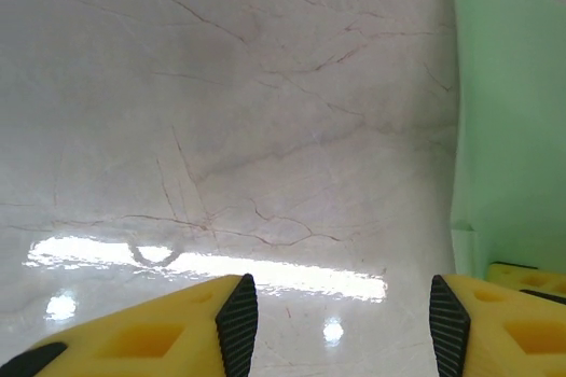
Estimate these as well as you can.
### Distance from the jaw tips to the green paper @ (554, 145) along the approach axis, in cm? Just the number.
9

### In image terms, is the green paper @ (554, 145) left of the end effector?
No

